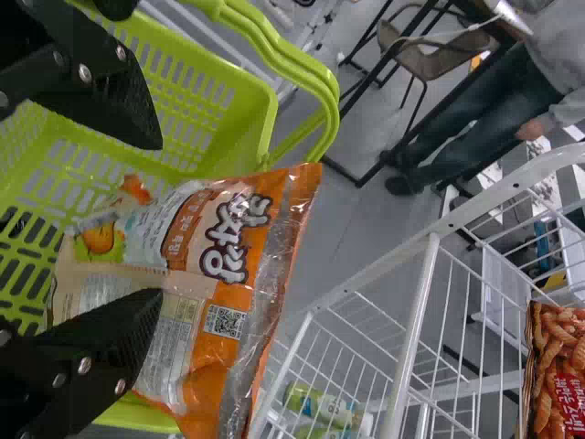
Point (330, 297) sits 0.56 meters from the camera.
Comparing point (88, 119) with point (401, 273), the object at greater depth is point (401, 273).
Relative to the camera, point (358, 122) sits at a depth of 2.25 meters.
The direct distance between point (328, 250) and point (358, 122) works out to 1.00 meters.
Compared with point (328, 250), point (377, 99) is farther from the lens by 0.87 meters.
The distance from the camera to point (513, 378) is 0.49 meters.
